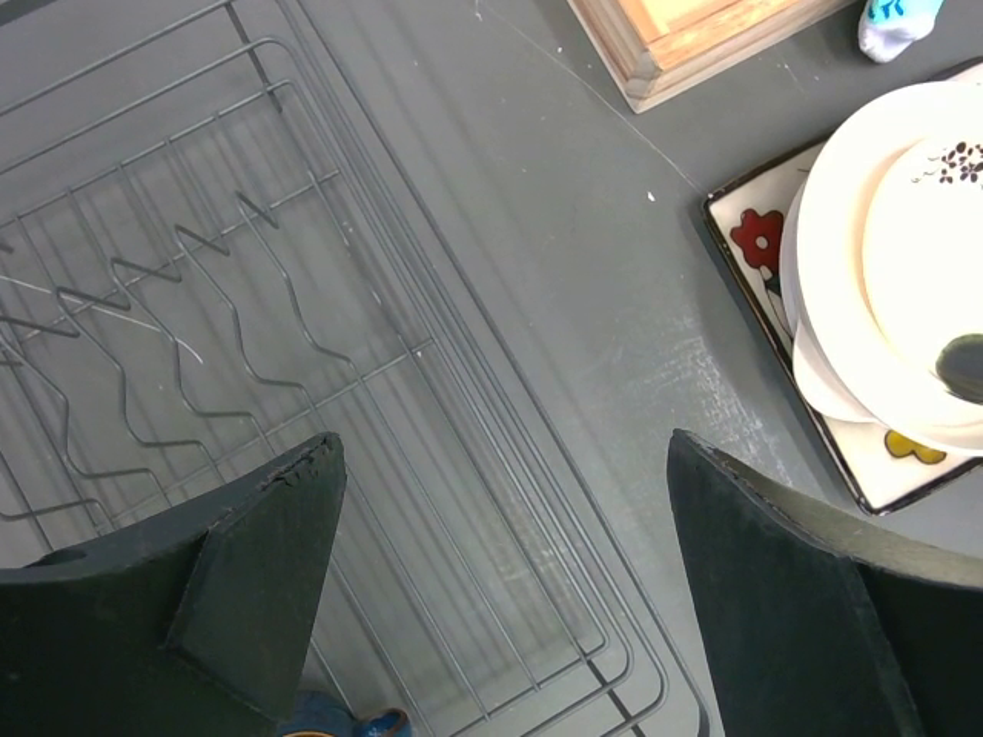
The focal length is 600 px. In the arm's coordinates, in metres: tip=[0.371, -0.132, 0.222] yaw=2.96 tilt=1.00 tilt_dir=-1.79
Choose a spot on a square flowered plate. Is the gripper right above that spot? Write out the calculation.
Square flowered plate: at (888, 472)
Where the gripper would land: (491, 445)
Gap right in the image ≈ 0.230 m
Gap up in the image ≈ -0.017 m
Image right, in the arm's axes = (cos(yaw), sin(yaw)) = (cos(2.96), sin(2.96)) = (-0.984, 0.181)
Image up, in the arm's axes = (-sin(yaw), cos(yaw)) = (-0.181, -0.984)
Move = gap right * image right + gap up * image up = 0.230 * (-0.984, 0.181) + (-0.017) * (-0.181, -0.984) = (-0.223, 0.058) m
Target = tip + move = (0.371, -0.132) + (-0.223, 0.058) = (0.148, -0.074) m
Distance to move = sqrt((-0.223)^2 + 0.058^2) = 0.230 m
Lined up (within 0.02 m)? 0.230 >= 0.02, so no
